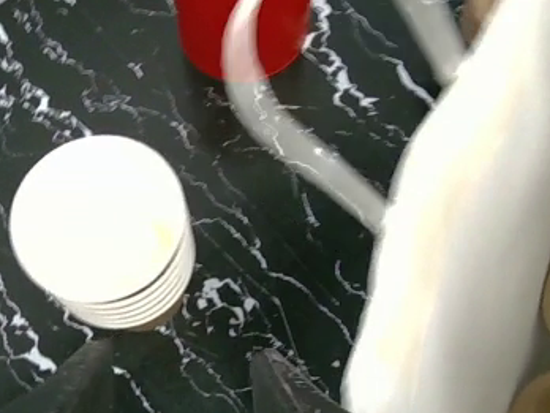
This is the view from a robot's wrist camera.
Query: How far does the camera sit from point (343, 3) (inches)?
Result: 21.3 inches
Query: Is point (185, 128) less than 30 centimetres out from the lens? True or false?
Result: false
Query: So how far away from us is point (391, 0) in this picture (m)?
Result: 0.543 metres
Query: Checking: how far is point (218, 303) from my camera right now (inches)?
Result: 17.5 inches
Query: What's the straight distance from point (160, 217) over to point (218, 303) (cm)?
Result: 15.5 centimetres
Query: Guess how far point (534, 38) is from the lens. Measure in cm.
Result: 28.6 centimetres
